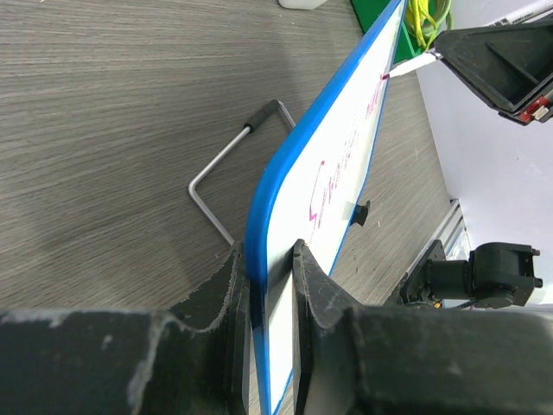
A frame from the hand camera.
fingertip distance (the small blue-rimmed whiteboard at (309, 188)) (millimeters): 33
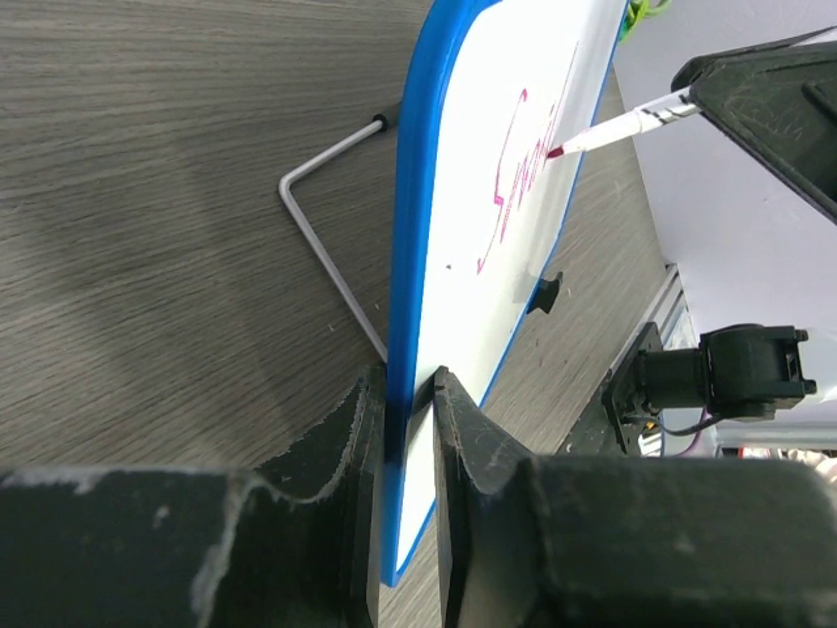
fingertip distance (the marker at (672, 107)) (millimeters): 142
